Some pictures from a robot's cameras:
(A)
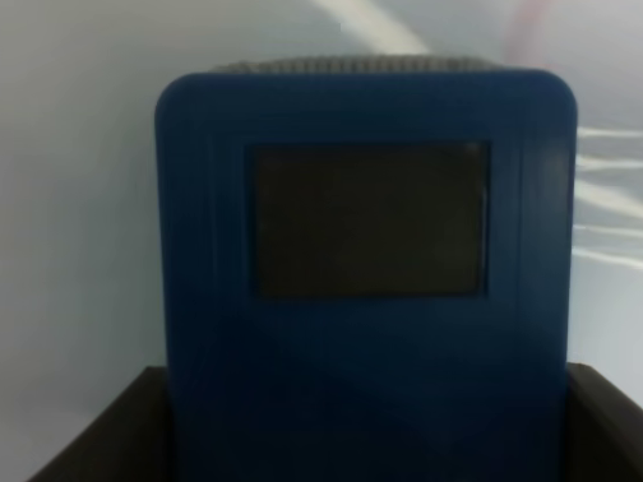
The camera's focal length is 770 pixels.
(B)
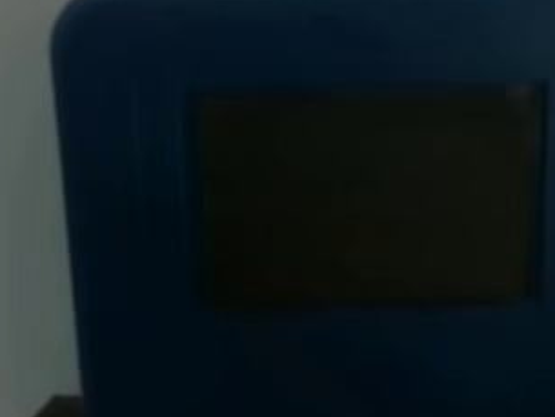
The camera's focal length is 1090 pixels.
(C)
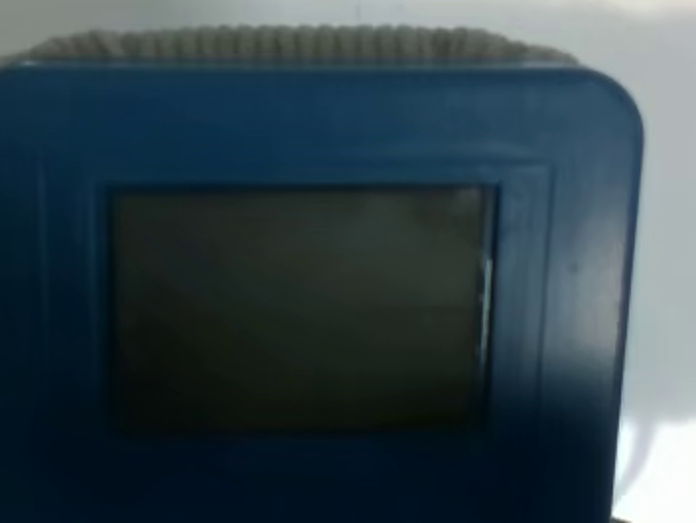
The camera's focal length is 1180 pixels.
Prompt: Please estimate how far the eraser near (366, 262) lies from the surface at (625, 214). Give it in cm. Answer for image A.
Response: ~5.4 cm

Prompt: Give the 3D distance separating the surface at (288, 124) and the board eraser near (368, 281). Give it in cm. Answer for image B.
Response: ~1.7 cm

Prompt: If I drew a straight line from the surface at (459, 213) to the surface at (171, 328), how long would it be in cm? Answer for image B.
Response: ~3.1 cm

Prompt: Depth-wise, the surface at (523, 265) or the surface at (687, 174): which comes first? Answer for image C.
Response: The surface at (523, 265)

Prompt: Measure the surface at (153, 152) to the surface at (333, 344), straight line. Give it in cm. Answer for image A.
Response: ~4.7 cm

